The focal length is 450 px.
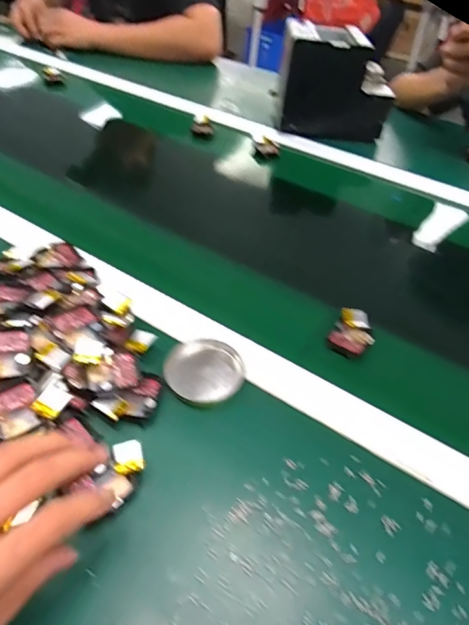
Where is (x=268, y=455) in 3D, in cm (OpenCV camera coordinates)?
(2.6, 10.8, 33.9)

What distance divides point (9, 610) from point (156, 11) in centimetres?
125.4

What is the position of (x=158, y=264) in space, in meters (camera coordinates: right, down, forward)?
(-0.197, -0.125, 1.161)

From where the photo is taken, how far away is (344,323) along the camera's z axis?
1.439 ft

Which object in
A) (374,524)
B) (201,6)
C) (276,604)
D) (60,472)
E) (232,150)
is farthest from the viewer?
(201,6)

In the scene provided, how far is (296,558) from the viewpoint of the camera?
290 millimetres

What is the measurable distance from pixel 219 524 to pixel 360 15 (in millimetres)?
2833

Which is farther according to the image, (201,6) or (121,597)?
(201,6)

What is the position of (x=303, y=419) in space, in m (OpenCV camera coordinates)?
(0.056, 0.086, 0.361)

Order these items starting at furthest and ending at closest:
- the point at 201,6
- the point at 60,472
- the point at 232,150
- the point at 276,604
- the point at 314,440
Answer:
the point at 201,6, the point at 232,150, the point at 314,440, the point at 276,604, the point at 60,472

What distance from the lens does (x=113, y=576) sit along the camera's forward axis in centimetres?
28.1

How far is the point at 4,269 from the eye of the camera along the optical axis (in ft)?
1.428

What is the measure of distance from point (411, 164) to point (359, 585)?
70.8cm

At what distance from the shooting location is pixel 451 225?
96.5 centimetres

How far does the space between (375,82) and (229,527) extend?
0.716 metres

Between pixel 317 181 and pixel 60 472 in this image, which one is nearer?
pixel 60 472

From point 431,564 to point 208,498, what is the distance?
0.152 m

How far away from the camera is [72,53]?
1036mm

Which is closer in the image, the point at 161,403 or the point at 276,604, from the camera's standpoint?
the point at 276,604

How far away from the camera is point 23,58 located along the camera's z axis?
1042 mm

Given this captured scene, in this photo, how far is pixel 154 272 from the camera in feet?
3.863

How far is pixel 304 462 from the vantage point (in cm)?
33.6

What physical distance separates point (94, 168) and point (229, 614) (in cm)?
127.4
